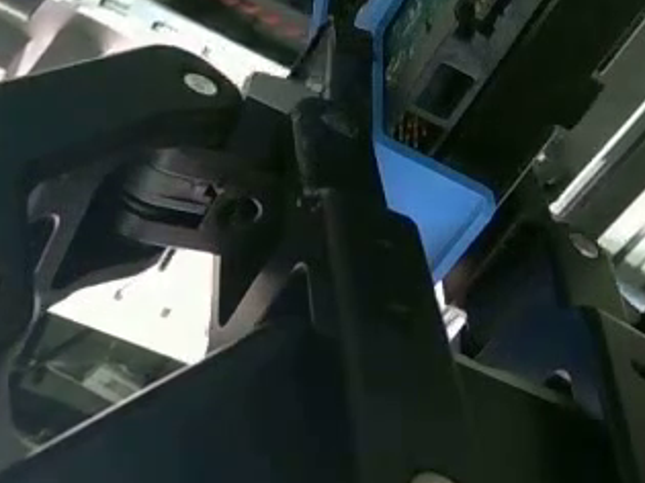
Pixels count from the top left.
From the lens, pixel (127, 144) is about 3.9 inches away.
The scene depth at pixel (109, 129) is 3.8 inches.
Pixel (259, 166) lies at a distance from pixel (408, 312) of about 1.6 inches.
The camera is separated from pixel (345, 156) by 4.3 inches.
The z-distance from the camera to pixel (259, 166) is 4.6 inches.
Pixel (254, 322) sits 4.0 inches from the camera.
